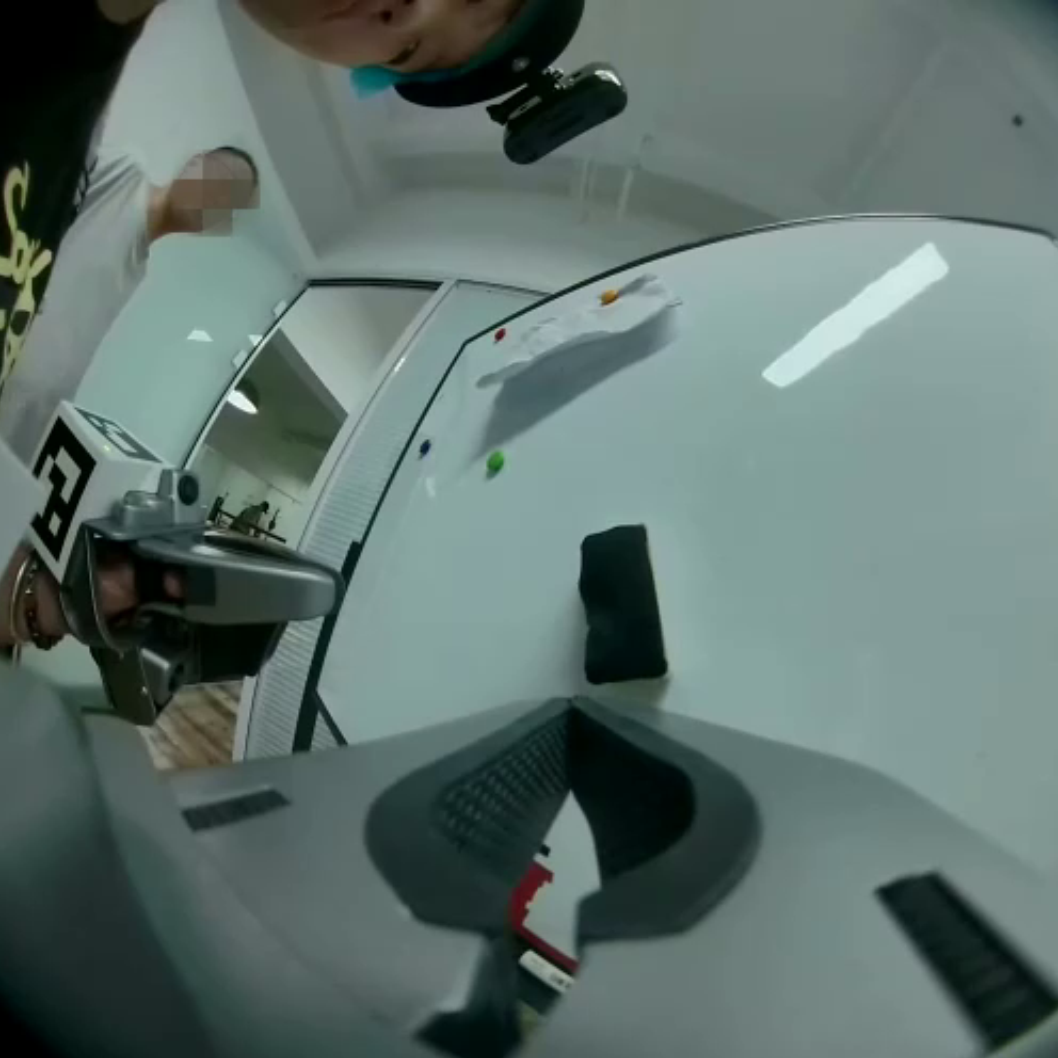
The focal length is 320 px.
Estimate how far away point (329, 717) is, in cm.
43.9
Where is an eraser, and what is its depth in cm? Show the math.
Position in the image: (623, 602)
Edge pixels: (615, 528), (627, 681)
Apparent size = sqrt((627 - 615)**2 + (681 - 528)**2) = 153 px
True size ~ 10.7 cm
Distance from the camera = focal length * true size / apparent size = 320 * 10.7 / 153 = 22.4 cm
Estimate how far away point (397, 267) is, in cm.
140.3
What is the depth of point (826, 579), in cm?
17.7
